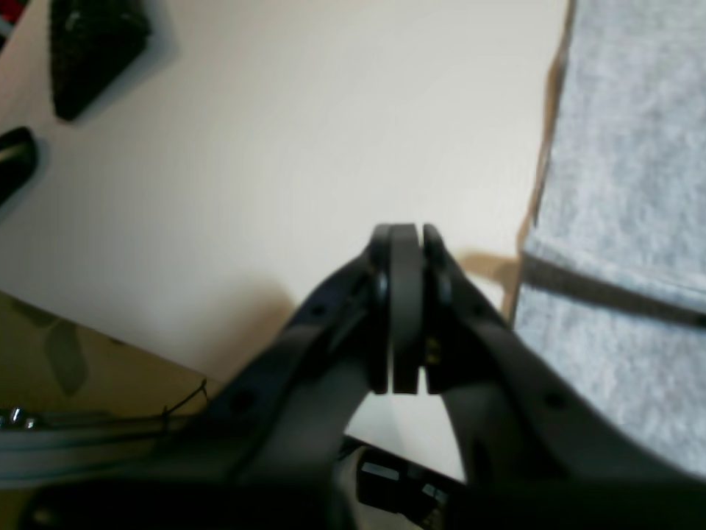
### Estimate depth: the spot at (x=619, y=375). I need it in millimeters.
Around 153 mm.

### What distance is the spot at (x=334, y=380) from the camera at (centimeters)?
I'd say 8.5 cm.

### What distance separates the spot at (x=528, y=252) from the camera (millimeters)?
Somewhere near 186 mm.

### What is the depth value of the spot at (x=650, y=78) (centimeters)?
The depth is 17.8 cm.

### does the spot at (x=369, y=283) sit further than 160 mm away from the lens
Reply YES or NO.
NO

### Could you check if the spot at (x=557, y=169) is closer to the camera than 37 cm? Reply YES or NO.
YES

